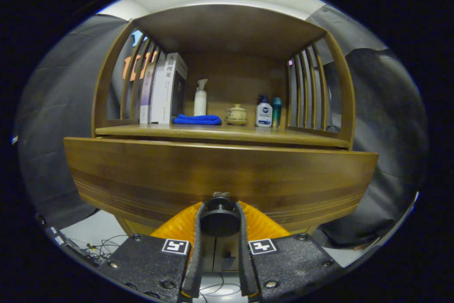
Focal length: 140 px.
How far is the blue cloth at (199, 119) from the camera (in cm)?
41.7
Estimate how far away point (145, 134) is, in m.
0.21
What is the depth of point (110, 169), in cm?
13.8
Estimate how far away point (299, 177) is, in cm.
14.4
